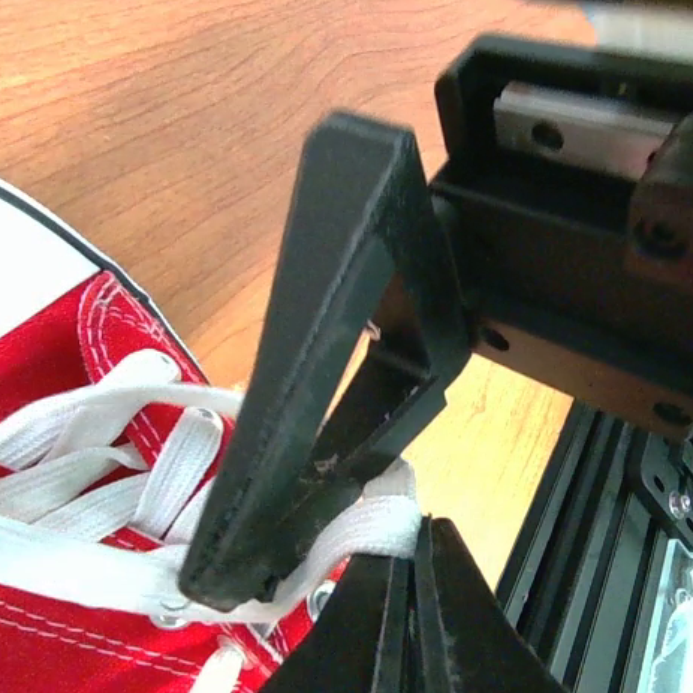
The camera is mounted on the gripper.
<question>In this image, is the shoe near (63, 440) less than 9 cm from the tips of the fingers?
1: Yes 2: No</question>
<answer>1</answer>
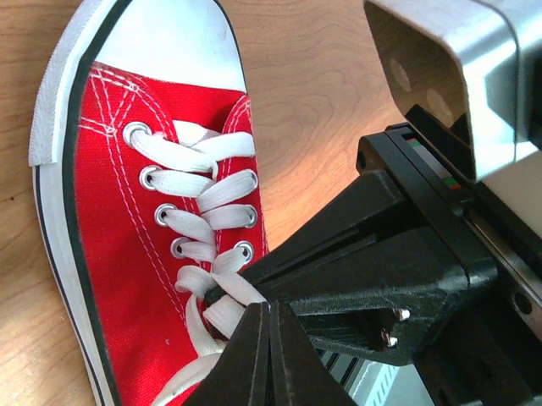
<question>In this image, is the shoe near (141, 158) less than 3 cm from the tips of the fingers?
1: No 2: Yes</question>
<answer>1</answer>
